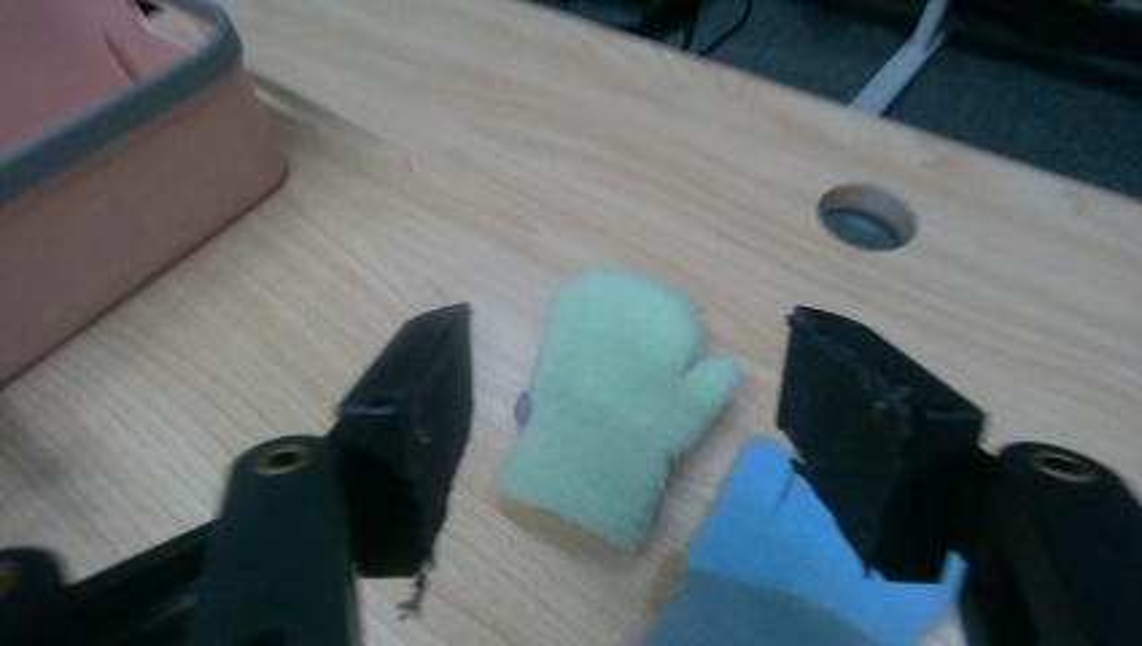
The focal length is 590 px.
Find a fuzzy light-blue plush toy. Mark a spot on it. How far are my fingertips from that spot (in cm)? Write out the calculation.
Where the fingertips would meet: pixel (616, 356), depth ≈ 11.2 cm
Fuzzy light-blue plush toy: pixel (628, 394), depth ≈ 23.1 cm
Ahead = object depth - fingertip depth = 23.1 - 11.2 = 11.9 cm
Right of the fingertips ≈ 1.4 cm
Down from the fingertips ≈ 2.2 cm
Total distance = √(ahead² + right² + down²) = √(11.9² + 1.4² + 2.2²) = 12.2 cm
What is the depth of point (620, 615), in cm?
20.5
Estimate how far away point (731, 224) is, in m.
0.310
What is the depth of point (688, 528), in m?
0.221
